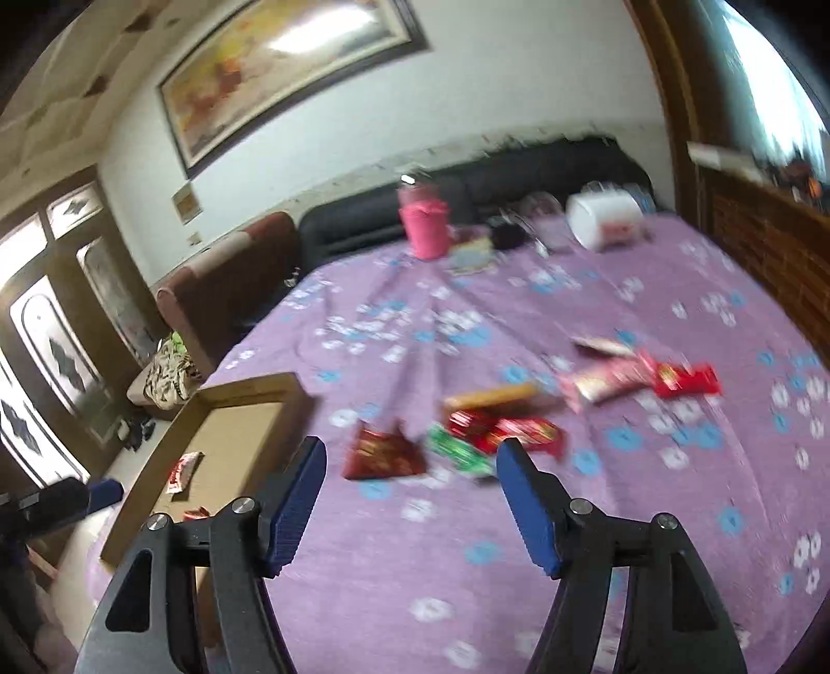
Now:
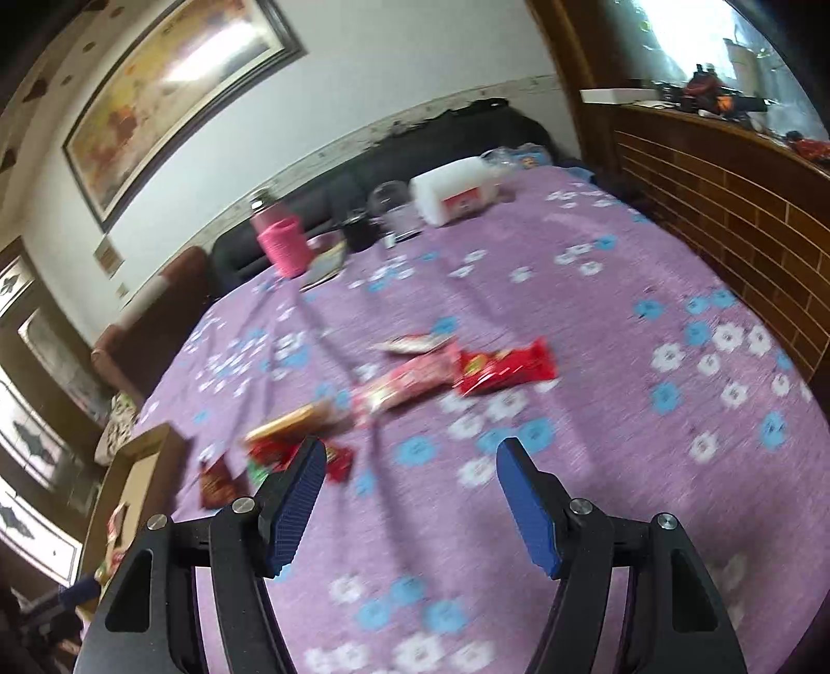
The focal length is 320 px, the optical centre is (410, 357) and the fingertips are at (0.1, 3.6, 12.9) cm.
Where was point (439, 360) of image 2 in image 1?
[640, 364]
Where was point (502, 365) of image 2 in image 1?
[686, 378]
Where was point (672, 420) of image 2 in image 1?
[786, 439]
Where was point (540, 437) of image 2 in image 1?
[715, 438]
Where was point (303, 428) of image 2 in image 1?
[512, 404]
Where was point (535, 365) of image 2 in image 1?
[709, 382]
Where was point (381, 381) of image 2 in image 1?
[589, 373]
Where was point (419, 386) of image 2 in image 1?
[629, 383]
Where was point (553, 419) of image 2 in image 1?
[721, 426]
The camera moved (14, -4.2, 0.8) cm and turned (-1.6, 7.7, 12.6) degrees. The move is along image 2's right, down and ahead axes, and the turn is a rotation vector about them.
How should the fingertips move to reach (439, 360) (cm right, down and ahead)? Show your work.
In image 1: (640, 364)
Lens distortion: too large to triangulate
Depth ≈ 23.8 cm
Right of the camera = (x - centre x) × depth / focal length = (439 - 410) × 23.8 / 320 = 2.2 cm
Down from the camera = (y - centre y) × depth / focal length = (360 - 357) × 23.8 / 320 = 0.2 cm
Offset = (right, down, depth) - fingertips = (2.2, 0.2, 23.8) - (0.1, 3.6, 12.9) = (2.1, -3.4, 10.9) cm
Between the fingers? no
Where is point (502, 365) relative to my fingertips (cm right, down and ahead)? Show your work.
In image 1: (686, 378)
Lens distortion: too large to triangulate
Depth ≈ 21.0 cm
Right of the camera ≈ 6.2 cm
Down from the camera ≈ 0.5 cm
Offset = (right, down, depth) - fingertips = (6.2, 0.5, 21.0) - (0.1, 3.6, 12.9) = (6.1, -3.1, 8.1) cm
Between the fingers? no
